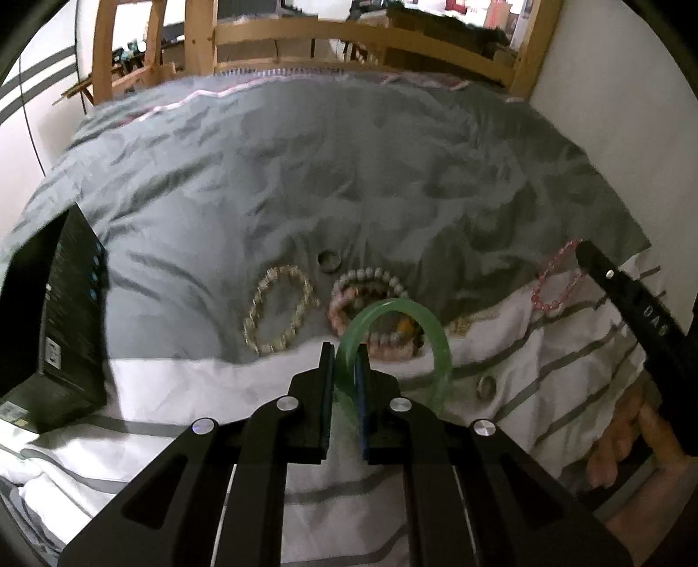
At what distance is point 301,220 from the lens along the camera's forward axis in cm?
23.4

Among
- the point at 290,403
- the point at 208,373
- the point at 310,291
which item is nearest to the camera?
the point at 290,403

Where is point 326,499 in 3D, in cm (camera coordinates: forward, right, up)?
(11.3, -1.1, -11.3)

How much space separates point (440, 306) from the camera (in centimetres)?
21.2

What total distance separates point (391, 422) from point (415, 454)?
1.6 cm

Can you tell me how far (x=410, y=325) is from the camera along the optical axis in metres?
0.200

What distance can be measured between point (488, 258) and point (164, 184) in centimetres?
34.6

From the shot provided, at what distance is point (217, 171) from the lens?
9.61 inches

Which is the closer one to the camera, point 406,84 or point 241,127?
point 241,127

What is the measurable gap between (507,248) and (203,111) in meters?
0.483

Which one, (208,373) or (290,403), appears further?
(208,373)

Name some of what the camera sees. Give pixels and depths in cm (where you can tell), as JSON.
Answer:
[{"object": "wall", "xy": [632, 109]}, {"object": "grey duvet", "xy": [349, 174], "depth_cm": 28.6}, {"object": "green translucent bangle", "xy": [430, 331]}, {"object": "black box", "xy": [60, 322]}, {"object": "pale crystal bead bracelet", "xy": [279, 309]}, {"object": "white striped sheet", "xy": [545, 349], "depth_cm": 19.3}]

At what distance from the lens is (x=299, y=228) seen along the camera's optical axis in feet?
0.745

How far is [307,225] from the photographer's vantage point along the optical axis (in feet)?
0.757

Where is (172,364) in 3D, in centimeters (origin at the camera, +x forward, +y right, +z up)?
(14.7, -11.6, -4.9)

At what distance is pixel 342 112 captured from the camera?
0.350m

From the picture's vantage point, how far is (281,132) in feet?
0.977

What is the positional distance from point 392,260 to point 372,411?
0.160 metres
